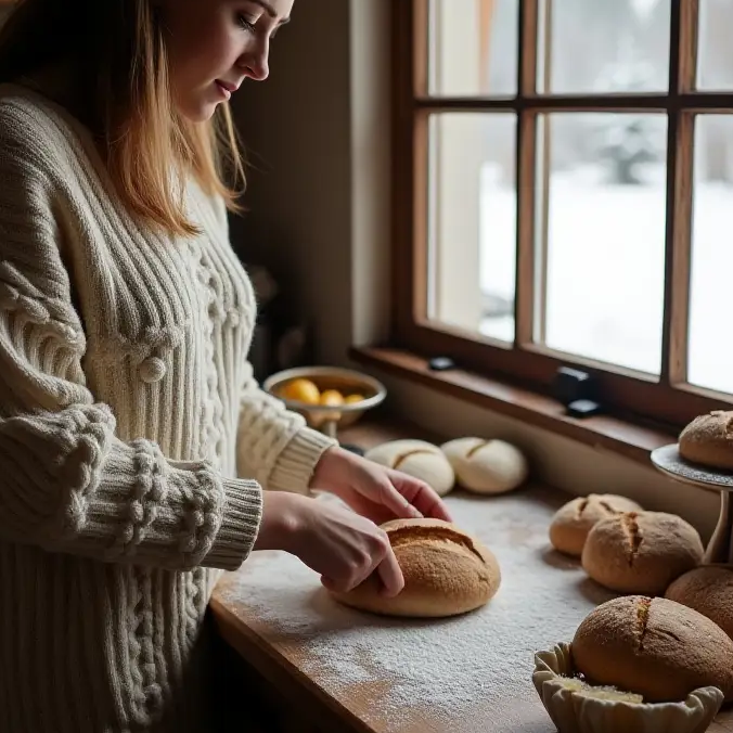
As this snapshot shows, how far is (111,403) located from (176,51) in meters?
0.36

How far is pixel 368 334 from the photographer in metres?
2.22

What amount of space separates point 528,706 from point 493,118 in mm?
1133

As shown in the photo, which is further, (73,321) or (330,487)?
(330,487)

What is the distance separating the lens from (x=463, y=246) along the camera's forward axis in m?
2.21

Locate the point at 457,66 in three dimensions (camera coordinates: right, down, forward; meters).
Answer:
(0.16, -0.52, 2.11)

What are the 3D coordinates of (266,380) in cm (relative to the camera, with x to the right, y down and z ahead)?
(-18, 2, 218)

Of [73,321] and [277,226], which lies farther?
[277,226]

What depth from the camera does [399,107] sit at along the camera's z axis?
2123mm

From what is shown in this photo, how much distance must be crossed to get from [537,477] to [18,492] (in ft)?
3.12

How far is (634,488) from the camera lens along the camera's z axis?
1.65 m

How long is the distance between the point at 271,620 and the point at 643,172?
89 cm

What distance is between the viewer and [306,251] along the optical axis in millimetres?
2324

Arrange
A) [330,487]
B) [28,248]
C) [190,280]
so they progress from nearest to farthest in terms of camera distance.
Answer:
[28,248] < [190,280] < [330,487]

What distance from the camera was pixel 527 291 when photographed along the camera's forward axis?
1931mm

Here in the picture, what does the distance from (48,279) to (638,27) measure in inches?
41.8

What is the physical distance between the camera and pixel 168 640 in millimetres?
1321

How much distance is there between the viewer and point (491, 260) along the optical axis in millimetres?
2162

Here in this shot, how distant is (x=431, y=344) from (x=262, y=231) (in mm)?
518

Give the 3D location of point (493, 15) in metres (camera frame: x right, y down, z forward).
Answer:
(0.22, -0.60, 2.06)

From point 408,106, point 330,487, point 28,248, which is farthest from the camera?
point 408,106

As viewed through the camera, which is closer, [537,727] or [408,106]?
[537,727]

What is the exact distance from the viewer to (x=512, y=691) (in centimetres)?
120
